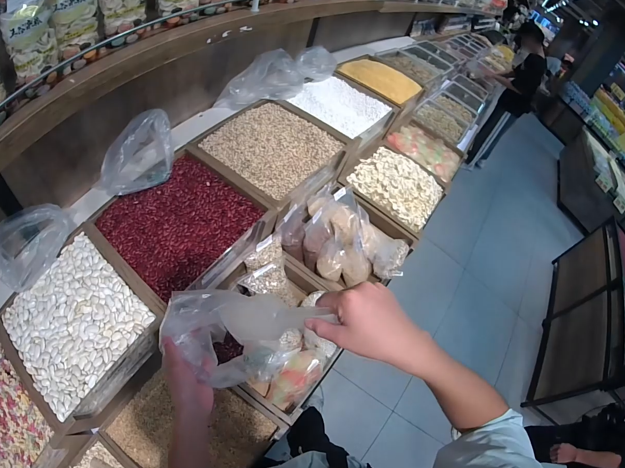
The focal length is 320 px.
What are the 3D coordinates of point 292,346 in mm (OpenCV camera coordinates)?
(-51, 274, 737)

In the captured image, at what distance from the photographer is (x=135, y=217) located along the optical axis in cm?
64.9

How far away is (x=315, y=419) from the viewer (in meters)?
1.285

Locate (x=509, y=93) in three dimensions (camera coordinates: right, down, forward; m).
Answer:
(1.761, -1.337, 2.277)

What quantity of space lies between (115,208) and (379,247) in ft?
2.381

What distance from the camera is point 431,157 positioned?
1297 millimetres

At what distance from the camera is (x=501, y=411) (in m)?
0.335

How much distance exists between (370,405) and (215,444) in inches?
47.45

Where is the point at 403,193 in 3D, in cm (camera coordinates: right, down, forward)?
(31.4, -14.5, 107.0)

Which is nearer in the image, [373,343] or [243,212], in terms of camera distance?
[373,343]

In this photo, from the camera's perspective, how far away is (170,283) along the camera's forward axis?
596 mm

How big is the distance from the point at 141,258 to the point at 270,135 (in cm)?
48.9

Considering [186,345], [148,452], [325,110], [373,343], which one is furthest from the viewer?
[325,110]

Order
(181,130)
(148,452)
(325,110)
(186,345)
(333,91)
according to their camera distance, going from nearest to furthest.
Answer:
(186,345), (148,452), (181,130), (325,110), (333,91)

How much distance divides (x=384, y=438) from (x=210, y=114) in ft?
5.688

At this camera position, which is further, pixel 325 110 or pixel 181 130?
pixel 325 110

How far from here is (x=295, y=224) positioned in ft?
2.943

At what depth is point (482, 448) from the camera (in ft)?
0.946

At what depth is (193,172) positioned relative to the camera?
76.4cm

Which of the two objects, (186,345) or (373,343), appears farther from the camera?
(186,345)

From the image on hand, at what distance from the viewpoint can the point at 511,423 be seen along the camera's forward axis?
31.2 centimetres

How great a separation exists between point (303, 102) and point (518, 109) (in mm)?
2387

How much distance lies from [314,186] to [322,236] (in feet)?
0.479
